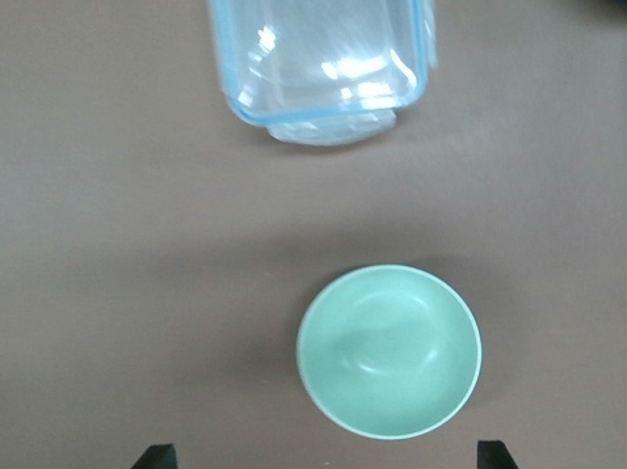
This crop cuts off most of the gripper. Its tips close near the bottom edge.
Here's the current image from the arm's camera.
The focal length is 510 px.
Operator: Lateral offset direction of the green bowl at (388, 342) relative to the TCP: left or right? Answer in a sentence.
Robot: The lateral correction needed for the green bowl at (388, 342) is to the right.
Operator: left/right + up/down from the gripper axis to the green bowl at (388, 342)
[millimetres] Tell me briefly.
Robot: Move the gripper 35 mm right and 30 mm down.
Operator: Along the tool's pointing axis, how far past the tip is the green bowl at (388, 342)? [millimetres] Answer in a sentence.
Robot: The forward distance from the fingertips along the gripper's pointing direction to the green bowl at (388, 342) is 243 mm.
